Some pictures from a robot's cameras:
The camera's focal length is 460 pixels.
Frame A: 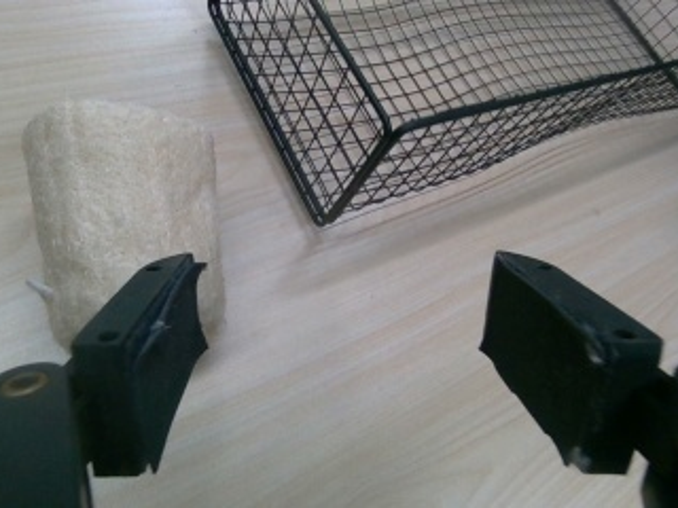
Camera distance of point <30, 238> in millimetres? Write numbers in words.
One hundred seventy-eight millimetres.
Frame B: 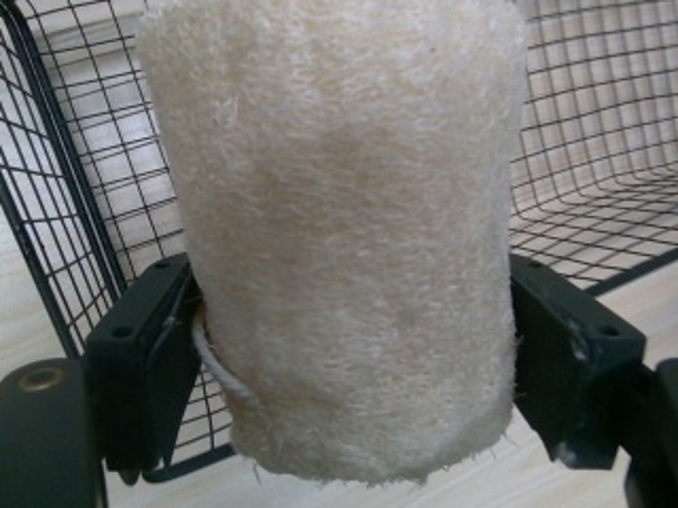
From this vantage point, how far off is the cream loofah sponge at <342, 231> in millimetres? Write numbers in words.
Sixty-two millimetres.
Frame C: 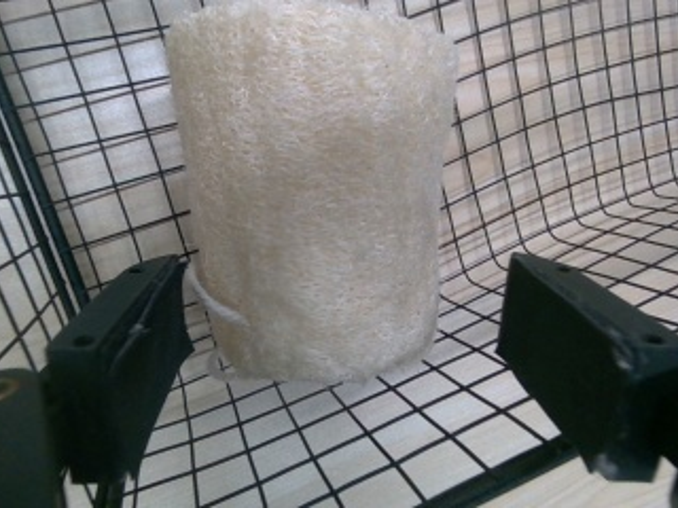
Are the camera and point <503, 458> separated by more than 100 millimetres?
Yep.
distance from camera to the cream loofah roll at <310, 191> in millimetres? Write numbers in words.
Eighty-four millimetres.
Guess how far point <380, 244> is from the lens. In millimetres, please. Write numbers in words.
Ninety millimetres.
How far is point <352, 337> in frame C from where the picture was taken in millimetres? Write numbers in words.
Ninety-two millimetres.
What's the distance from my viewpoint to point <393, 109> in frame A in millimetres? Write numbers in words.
Two hundred seventy-eight millimetres.
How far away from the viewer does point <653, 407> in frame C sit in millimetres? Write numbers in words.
Sixty-eight millimetres.
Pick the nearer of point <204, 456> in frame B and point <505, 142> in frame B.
Point <505, 142> in frame B.
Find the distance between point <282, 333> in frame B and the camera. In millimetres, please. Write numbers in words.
Sixty-seven millimetres.
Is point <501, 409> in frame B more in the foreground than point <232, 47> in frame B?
Nope.
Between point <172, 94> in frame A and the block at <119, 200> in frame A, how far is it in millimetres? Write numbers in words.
One hundred sixteen millimetres.
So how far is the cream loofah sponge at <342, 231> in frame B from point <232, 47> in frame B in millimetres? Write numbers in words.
Twenty-seven millimetres.
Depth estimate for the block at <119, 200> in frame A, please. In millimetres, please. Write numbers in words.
One hundred thirty-five millimetres.
